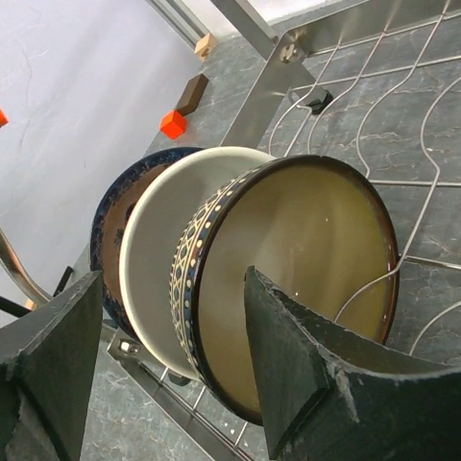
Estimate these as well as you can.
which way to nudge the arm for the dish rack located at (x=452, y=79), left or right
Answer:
Right
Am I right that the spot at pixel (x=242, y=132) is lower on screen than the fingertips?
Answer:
No
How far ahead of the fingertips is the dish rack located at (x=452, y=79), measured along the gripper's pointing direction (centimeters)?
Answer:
17.9cm
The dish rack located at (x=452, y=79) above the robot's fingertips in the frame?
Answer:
Yes
